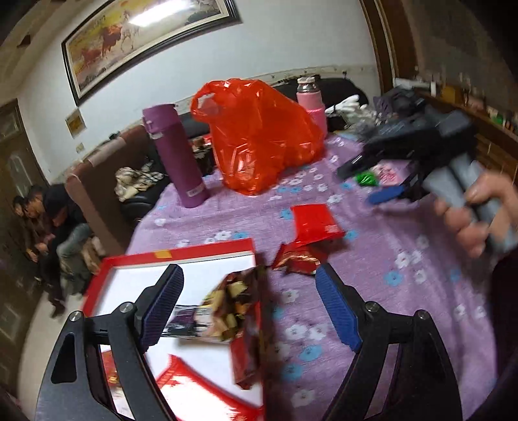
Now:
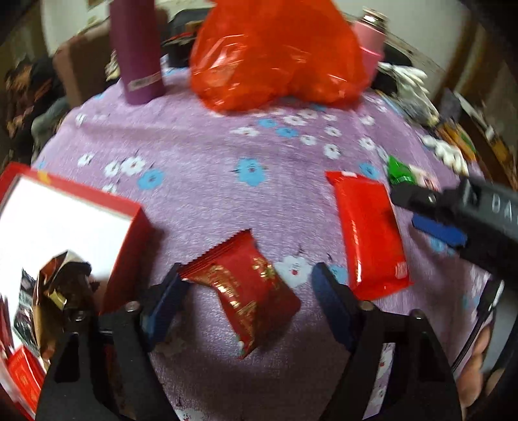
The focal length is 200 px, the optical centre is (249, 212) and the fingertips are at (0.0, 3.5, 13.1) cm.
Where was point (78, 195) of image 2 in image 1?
[200, 256]
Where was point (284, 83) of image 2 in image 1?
[281, 163]
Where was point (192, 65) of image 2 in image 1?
[216, 171]
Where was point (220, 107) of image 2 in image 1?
[254, 191]
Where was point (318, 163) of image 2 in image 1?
[318, 196]
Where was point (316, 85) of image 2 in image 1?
[297, 155]
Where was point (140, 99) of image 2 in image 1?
[197, 202]
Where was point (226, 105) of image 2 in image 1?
[257, 188]
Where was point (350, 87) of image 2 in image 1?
[316, 145]
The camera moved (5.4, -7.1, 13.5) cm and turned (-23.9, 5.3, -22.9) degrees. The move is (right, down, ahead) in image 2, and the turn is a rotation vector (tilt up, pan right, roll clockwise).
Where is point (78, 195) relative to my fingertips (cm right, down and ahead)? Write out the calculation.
In image 1: (200, 256)
Lens distortion: too large to triangulate
Estimated depth ≈ 12.2 cm
Right of the camera ≈ -14.4 cm
Down from the camera ≈ -1.4 cm
Offset = (right, down, depth) - fingertips = (-14.4, -1.4, 12.2) - (0.0, 3.5, 13.1) = (-14.4, -4.9, -0.9) cm
Is that point where the fingertips would close? no
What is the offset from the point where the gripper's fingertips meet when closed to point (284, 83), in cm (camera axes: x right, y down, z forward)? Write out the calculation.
In image 1: (281, 163)
Lens distortion: too large to triangulate
Estimated depth ≈ 19.7 cm
Right of the camera ≈ 4.2 cm
Down from the camera ≈ -15.1 cm
Offset = (right, down, depth) - fingertips = (4.2, -15.1, 19.7) - (0.0, 3.5, 13.1) = (4.2, -18.6, 6.6) cm
Is that point where the fingertips would close? no
